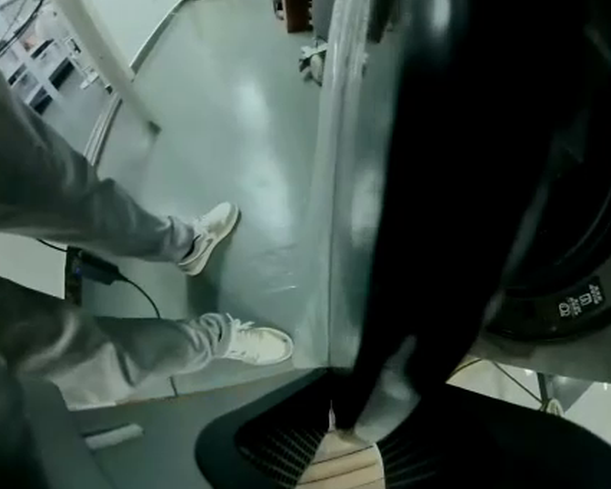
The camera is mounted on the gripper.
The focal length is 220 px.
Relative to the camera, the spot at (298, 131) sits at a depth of 85.7cm.
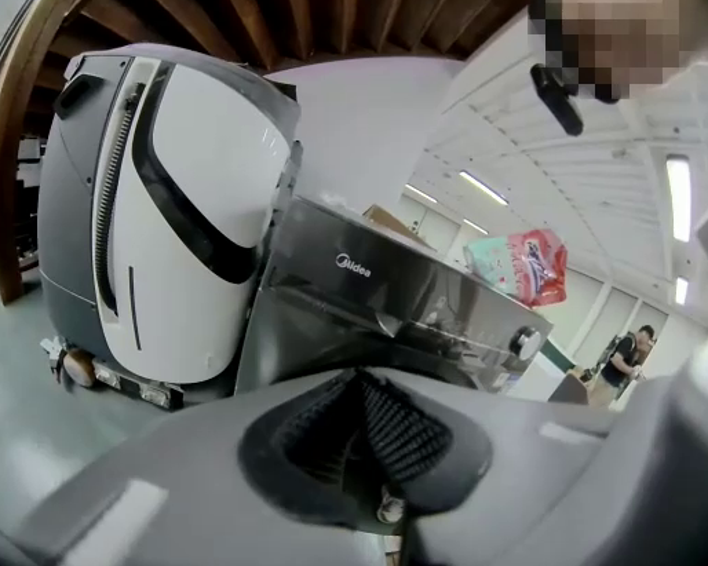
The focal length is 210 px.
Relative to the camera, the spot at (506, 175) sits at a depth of 272.0cm.
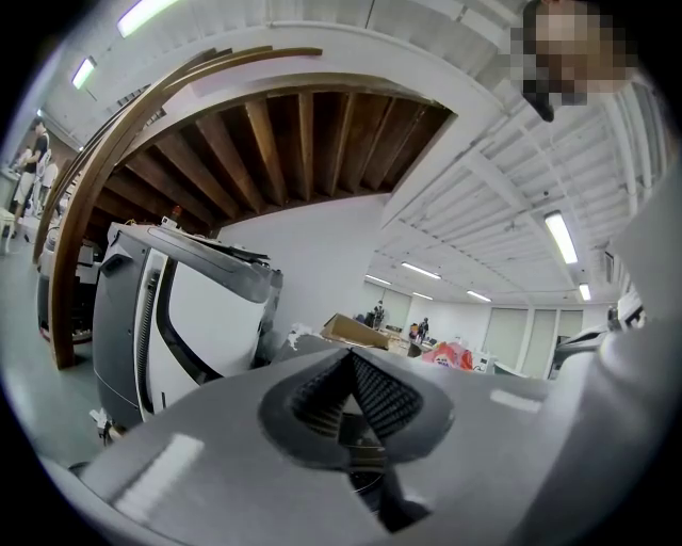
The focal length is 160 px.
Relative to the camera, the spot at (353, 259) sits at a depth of 179.1cm.
